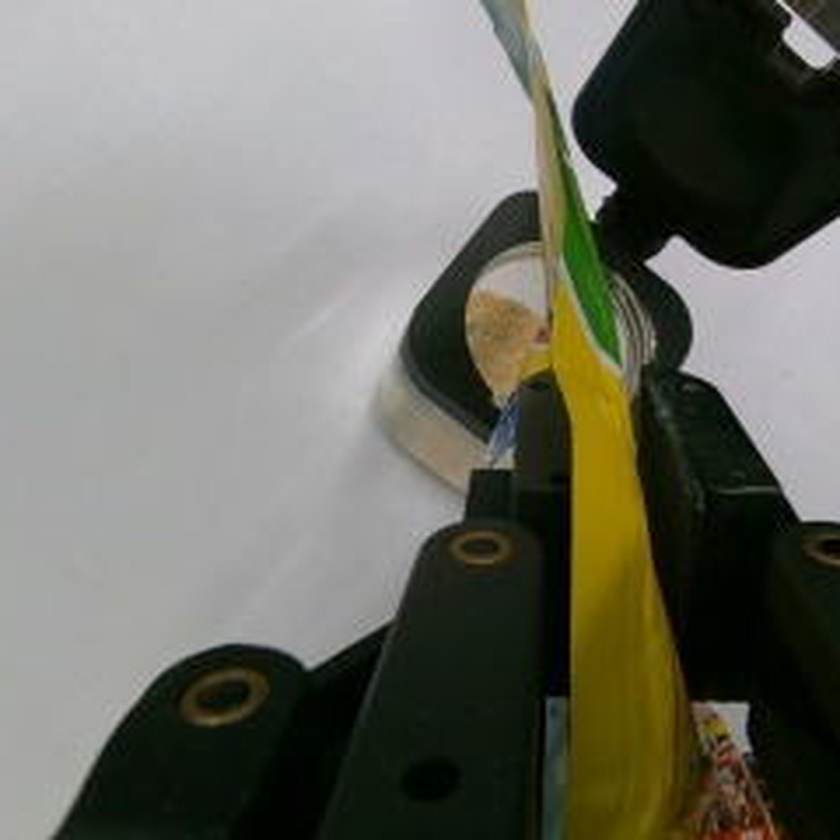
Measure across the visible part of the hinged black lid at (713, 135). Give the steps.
Actual span ~ 7.2 cm
Edge pixels: (612, 44), (818, 229)
Apparent span = sqrt((818 - 612)**2 + (229 - 44)**2) = 277 px
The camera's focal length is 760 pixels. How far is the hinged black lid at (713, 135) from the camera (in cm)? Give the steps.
Depth = focal length * actual span / apparent span = 760 * 7.2 / 277 = 19.8 cm
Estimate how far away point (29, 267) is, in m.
0.25
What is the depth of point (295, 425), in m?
0.27
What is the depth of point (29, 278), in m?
0.25
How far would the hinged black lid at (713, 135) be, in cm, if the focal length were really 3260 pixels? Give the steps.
Depth = focal length * actual span / apparent span = 3260 * 7.2 / 277 = 84.7 cm
